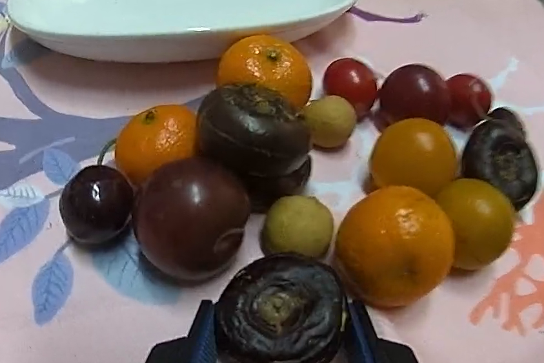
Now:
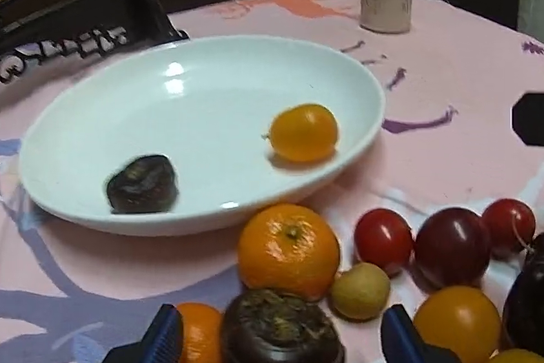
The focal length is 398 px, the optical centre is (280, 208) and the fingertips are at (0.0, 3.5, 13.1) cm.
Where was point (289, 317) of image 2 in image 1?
[268, 99]
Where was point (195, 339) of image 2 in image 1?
[170, 128]
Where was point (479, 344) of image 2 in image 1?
[437, 172]
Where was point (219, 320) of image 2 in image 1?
[195, 114]
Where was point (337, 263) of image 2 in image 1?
[309, 91]
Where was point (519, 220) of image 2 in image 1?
[478, 92]
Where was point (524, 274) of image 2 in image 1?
[481, 128]
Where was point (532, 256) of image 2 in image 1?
[488, 124]
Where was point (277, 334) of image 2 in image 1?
[256, 108]
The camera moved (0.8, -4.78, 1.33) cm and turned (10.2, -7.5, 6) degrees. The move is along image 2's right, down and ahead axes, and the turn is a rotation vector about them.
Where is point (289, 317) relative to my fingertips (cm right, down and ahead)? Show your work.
Match in image 1: (268, 99)
Lens distortion: small
Corrected for the turn = (268, 99) rotated by (-10.2, 7.5, -6) degrees = (312, 171)
Parallax in y = 171 - 317 = -146 px
Pixels from centre = 171 - 208 = -37 px
Depth = (focal length × move down - pixels from centre × move ahead) / parallax = (398 × (-4.78) - (-37) × 1.33) / (-146) = (-1902.44 - (-49.21)) / (-146) = -1853.23 / (-146) = 12.7 cm
Right of the camera = (x - centre x) × depth / focal length = (289 - 280) × 12.7 / 398 = 0.3 cm
Down from the camera = (y - centre y) × depth / focal length = (317 - 208) × 12.7 / 398 = 3.5 cm
From the fingertips = (right, down, depth) - fingertips = (0.3, 3.5, 12.7) - (0.0, 3.5, 13.1) = (0.3, 0.0, -0.4) cm
Would closing now pinch that exact spot? yes
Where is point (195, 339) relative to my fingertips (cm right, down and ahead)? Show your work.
Match in image 1: (170, 128)
Lens distortion: small
Corrected for the turn = (170, 128) rotated by (-10.2, 7.5, -6) degrees = (222, 210)
Parallax in y = 210 - 339 = -129 px
Pixels from centre = 210 - 208 = 2 px
Depth = (focal length × move down - pixels from centre × move ahead) / parallax = (398 × (-4.78) - 2 × 1.33) / (-129) = (-1902.44 - 2.66) / (-129) = -1905.1 / (-129) = 14.8 cm
Right of the camera ≈ -3.3 cm
Down from the camera ≈ 5.1 cm
From the fingertips = (right, down, depth) - fingertips = (-3.3, 5.1, 14.8) - (0.0, 3.5, 13.1) = (-3.3, 1.6, 1.7) cm
Would closing now pinch that exact spot? no
